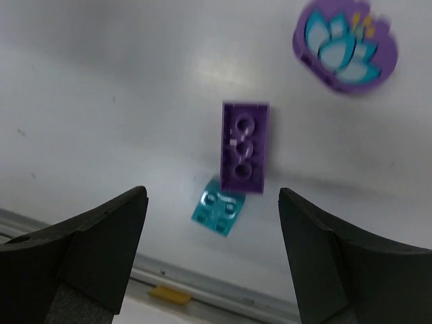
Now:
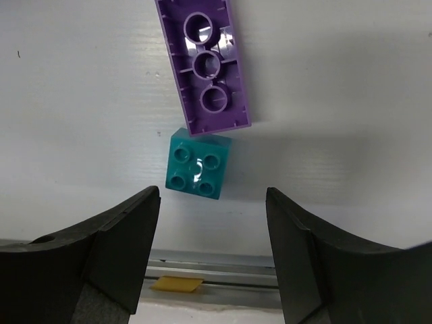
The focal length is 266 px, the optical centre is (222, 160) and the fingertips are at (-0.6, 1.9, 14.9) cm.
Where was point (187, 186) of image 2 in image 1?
[208, 223]
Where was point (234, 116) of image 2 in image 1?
[253, 185]
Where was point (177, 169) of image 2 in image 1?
[203, 209]
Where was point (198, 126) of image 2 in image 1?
[227, 184]
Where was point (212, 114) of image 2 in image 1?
[239, 180]
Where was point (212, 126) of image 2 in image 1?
[236, 187]
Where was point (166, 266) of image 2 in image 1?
[164, 278]
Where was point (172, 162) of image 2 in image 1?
[201, 203]
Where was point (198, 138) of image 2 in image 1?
[224, 192]
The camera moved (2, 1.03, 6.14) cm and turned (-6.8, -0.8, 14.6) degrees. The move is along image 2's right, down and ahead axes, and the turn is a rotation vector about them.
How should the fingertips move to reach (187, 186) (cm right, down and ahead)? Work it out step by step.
Same point in image 1: (208, 223)
Lens distortion: small
Corrected for the turn = (208, 223) rotated by (6.8, 0.8, -14.6) degrees = (224, 192)
Parallax in x = 224 - 187 = 37 px
Pixels from centre = 224 - 222 = 2 px
Depth = (focal length × move right - pixels from centre × move ahead) / parallax = (266 × 2 - 2 × 6.14) / 37 = (532 - 12.28) / 37 = 519.72 / 37 = 14.0 cm
Right of the camera = (x - centre x) × depth / focal length = (187 - 222) × 14.0 / 266 = -1.8 cm
Down from the camera = (y - centre y) × depth / focal length = (186 - 160) × 14.0 / 266 = 1.4 cm
Offset = (right, down, depth) - fingertips = (-1.8, 1.4, 14.0) - (-0.6, 1.9, 14.9) = (-1.2, -0.5, -0.9) cm
Between the fingers? yes
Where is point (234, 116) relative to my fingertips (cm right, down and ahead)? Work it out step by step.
Same point in image 1: (253, 185)
Lens distortion: small
Corrected for the turn = (253, 185) rotated by (6.8, 0.8, -14.6) degrees = (258, 145)
Parallax in y = 145 - 116 = 29 px
Pixels from centre = 145 - 160 = -15 px
Depth = (focal length × move down - pixels from centre × move ahead) / parallax = (266 × 1.03 - (-15) × 6.14) / 29 = (273.98 - (-92.1)) / 29 = 366.08 / 29 = 12.6 cm
Right of the camera = (x - centre x) × depth / focal length = (234 - 222) × 12.6 / 266 = 0.6 cm
Down from the camera = (y - centre y) × depth / focal length = (116 - 160) × 12.6 / 266 = -2.1 cm
Offset = (right, down, depth) - fingertips = (0.6, -2.1, 12.6) - (-0.6, 1.9, 14.9) = (1.2, -4.0, -2.3) cm
Between the fingers? no
